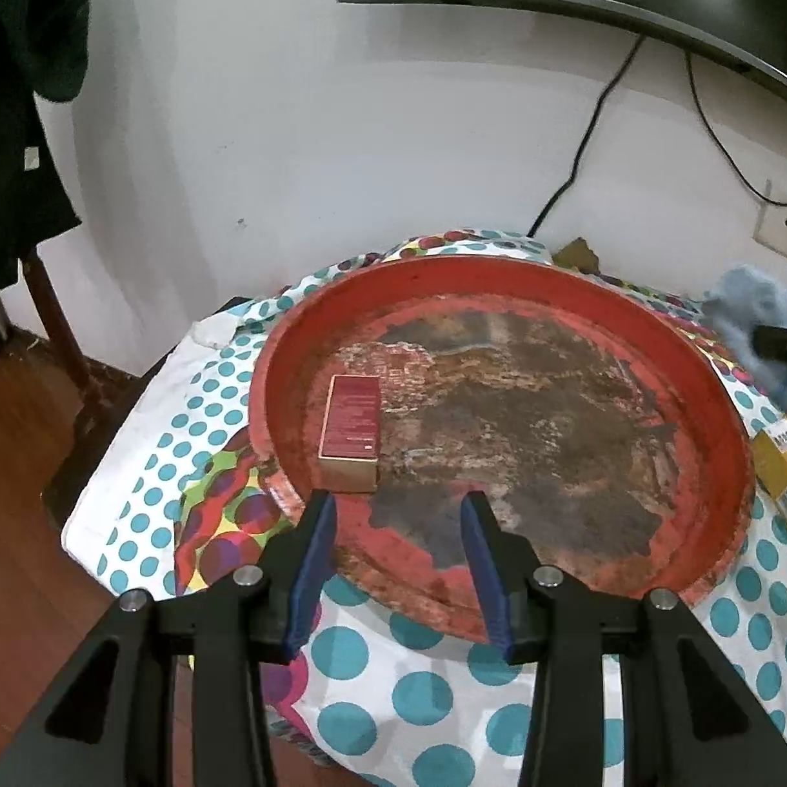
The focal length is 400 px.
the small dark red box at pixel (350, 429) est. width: 2.9 cm
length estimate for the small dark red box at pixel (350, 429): 6.5 cm
